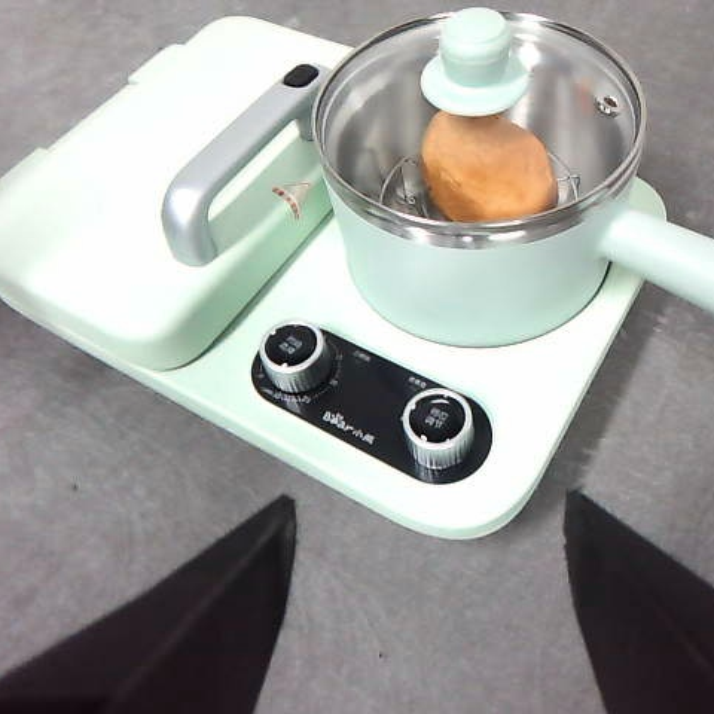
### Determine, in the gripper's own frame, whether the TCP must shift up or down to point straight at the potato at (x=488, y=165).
Up

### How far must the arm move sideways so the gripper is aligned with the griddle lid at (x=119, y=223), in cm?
17.0 centimetres to the left

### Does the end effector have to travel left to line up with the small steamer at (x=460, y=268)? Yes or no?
No

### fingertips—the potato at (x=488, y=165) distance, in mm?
227 millimetres

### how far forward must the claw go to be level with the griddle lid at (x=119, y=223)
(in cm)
27.0 centimetres

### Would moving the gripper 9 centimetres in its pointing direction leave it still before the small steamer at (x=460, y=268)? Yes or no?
Yes

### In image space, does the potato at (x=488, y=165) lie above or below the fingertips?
Above

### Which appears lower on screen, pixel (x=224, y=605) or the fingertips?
Pixel (x=224, y=605)

